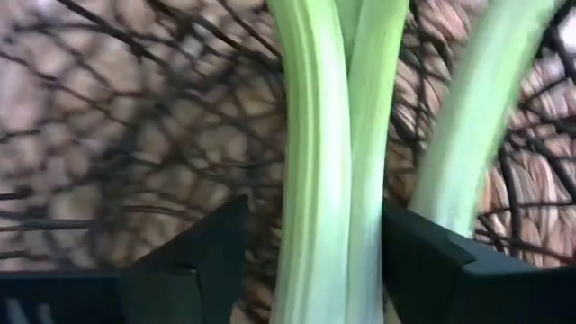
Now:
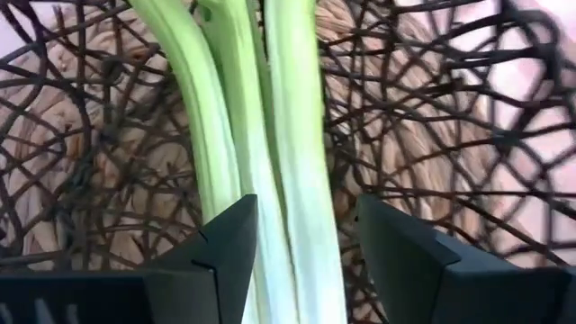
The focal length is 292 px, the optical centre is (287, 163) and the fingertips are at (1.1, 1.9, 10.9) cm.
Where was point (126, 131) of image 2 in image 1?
[182, 104]
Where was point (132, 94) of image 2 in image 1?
[198, 64]
